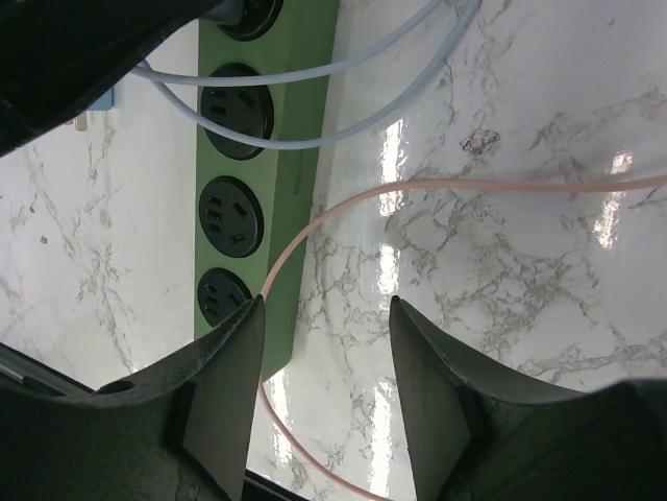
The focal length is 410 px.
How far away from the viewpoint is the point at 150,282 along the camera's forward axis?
27.4 centimetres

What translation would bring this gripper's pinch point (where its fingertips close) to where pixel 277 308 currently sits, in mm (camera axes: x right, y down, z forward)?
(-24, 7, 49)

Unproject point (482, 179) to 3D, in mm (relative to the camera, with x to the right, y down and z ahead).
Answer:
(57, -27, 153)

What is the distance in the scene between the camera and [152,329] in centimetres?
28.9

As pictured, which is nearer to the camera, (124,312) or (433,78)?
(433,78)

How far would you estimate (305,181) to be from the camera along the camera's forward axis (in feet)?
0.59

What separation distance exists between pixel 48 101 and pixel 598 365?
0.20m

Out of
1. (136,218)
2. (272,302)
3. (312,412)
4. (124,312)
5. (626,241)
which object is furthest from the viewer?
(124,312)

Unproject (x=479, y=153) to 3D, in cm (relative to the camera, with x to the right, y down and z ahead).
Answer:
(5.5, -3.6, 15.1)

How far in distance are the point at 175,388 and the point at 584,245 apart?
0.14m

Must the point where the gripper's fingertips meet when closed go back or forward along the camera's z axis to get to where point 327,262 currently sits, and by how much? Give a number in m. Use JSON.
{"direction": "forward", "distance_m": 0.050}

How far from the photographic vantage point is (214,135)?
6.67 inches

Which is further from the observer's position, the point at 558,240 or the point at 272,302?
the point at 272,302

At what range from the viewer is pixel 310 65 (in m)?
0.16

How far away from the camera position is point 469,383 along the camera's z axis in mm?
74

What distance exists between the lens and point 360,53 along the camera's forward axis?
0.16 m

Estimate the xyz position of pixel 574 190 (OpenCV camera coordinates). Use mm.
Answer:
(84, -21, 140)

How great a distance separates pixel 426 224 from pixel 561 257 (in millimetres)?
51

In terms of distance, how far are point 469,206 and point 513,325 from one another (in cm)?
5.2

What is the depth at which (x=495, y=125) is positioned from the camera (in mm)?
145

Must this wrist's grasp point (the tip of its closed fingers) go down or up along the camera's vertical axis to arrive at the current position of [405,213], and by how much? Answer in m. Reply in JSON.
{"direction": "up", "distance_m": 0.037}

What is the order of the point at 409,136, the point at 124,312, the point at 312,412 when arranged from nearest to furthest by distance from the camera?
the point at 409,136
the point at 312,412
the point at 124,312

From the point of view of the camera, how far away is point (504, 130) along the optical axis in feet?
0.47

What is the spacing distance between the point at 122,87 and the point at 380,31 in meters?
0.16

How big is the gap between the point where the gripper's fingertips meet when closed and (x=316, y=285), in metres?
0.06

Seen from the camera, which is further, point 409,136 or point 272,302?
point 272,302

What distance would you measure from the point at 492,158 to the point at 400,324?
0.07 metres
